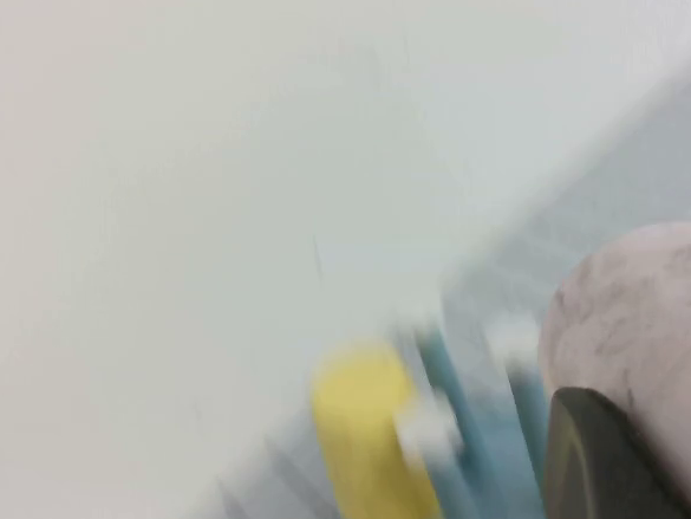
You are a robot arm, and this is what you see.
is the surface at [116, 349] further away than 200 mm from cam
Reply YES or NO.
YES
Need depth of the surface at [149, 164] from the camera. In mm, please. Use a full sentence.
In this image, the depth of the surface at [149, 164] is roughly 482 mm.
Okay, the surface at [399, 173] versus the surface at [207, 43]: which one's closer to the camera? Use a full sentence.
Checking the surface at [399, 173] against the surface at [207, 43], the one with less depth is the surface at [207, 43].
